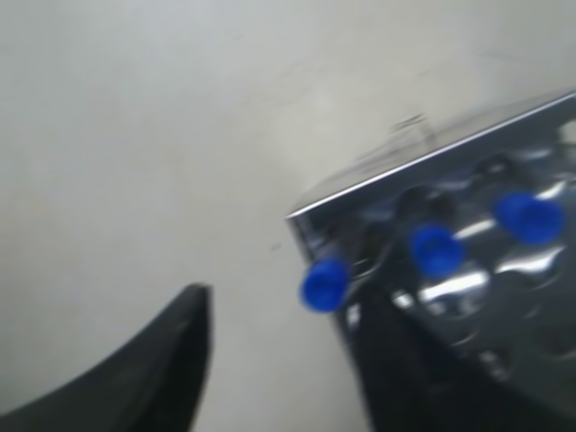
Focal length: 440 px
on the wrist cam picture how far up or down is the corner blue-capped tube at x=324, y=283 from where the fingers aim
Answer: up by 1.4 centimeters
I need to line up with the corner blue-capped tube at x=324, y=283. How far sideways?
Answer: right by 1.0 centimeters
